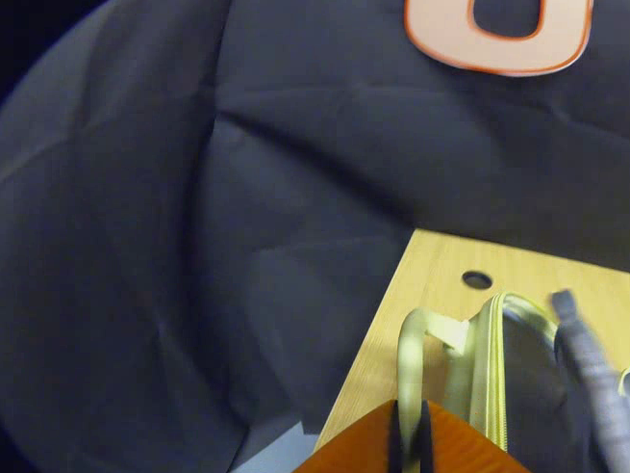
Depth reading at point x=591, y=160 (inches)? Just the number.
15.4
Depth reading at point x=537, y=215 (inches)? Just the number.
19.8
Depth reading at point x=522, y=194 (inches)? Just the number.
19.6
Depth reading at point x=395, y=443 (inches)? Just the number.
3.3
Depth reading at point x=376, y=357 (inches)? Just the number.
14.4
